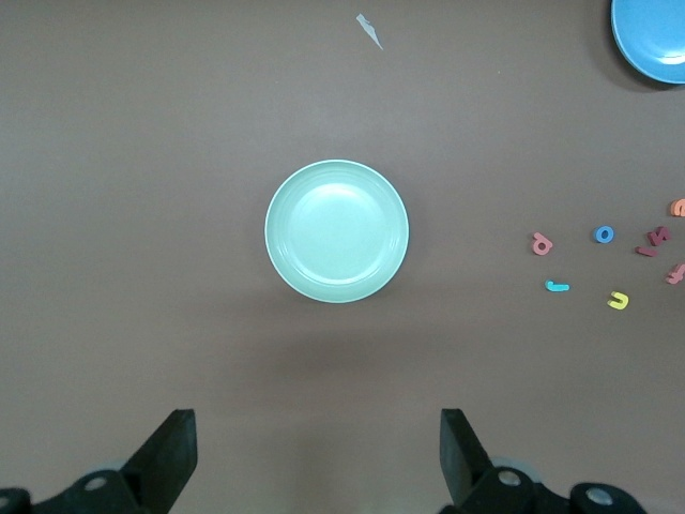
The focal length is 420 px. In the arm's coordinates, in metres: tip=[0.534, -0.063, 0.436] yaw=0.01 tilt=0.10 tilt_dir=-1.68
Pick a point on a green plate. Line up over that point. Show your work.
Green plate: pixel (338, 230)
Going straight down, the gripper lands at: (342, 248)
Error right in the picture ≈ -0.004 m
Error up in the picture ≈ 0.025 m
Picture right, in the arm's axes = (cos(yaw), sin(yaw)) = (cos(0.01), sin(0.01)) = (1.000, 0.010)
Picture up, in the arm's axes = (-sin(yaw), cos(yaw)) = (-0.010, 1.000)
Move = error right × picture right + error up × picture up = -0.004 × (1.000, 0.010) + 0.025 × (-0.010, 1.000) = (-0.004, 0.025) m
Goal = tip + move = (0.534, -0.063) + (-0.004, 0.025) = (0.530, -0.038) m
Length of the move = √((-0.004)² + 0.025²) = 0.025 m
Already lined up (within 0.02 m)? 0.025 ≥ 0.02, so no
